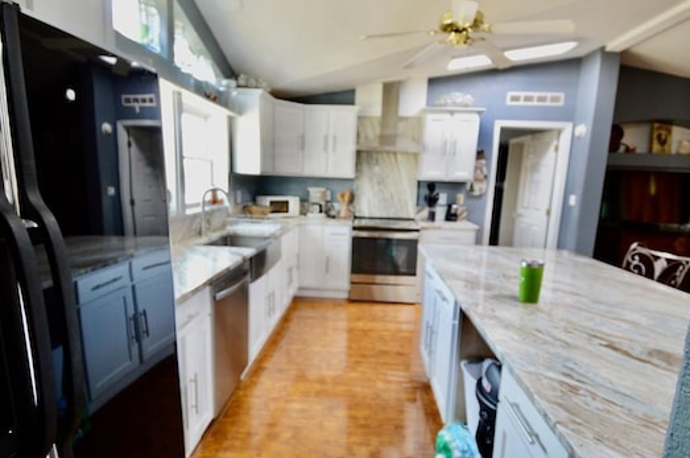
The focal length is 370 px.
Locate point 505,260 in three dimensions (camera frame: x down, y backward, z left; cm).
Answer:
(21, -241, -105)

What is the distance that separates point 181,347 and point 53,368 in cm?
104

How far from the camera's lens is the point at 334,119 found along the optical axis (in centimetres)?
438

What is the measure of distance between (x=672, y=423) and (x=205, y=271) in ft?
6.02

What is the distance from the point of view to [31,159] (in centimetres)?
60

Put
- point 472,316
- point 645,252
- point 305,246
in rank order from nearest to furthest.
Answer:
point 472,316 → point 645,252 → point 305,246

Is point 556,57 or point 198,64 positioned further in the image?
point 556,57

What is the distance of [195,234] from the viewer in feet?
9.86

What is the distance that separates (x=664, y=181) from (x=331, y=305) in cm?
463

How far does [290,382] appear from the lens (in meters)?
2.49

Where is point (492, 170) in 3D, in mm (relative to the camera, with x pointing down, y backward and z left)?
(-723, -4688, -1852)

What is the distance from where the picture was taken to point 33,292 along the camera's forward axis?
1.83 ft

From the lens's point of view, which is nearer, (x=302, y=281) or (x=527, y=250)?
(x=527, y=250)

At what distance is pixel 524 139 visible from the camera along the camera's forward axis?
5.55m

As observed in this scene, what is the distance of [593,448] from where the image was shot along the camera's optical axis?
0.71 meters

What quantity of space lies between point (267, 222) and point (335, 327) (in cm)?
131

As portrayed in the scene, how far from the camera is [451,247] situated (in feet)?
9.24

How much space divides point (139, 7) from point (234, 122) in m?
1.65

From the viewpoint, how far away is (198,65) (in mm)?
3170

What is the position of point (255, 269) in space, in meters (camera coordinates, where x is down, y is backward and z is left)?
(0.29, -2.57, 0.63)

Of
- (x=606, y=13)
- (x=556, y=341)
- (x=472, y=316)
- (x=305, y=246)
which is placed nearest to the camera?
(x=556, y=341)

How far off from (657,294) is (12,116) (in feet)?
7.62

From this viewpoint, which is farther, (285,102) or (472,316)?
(285,102)
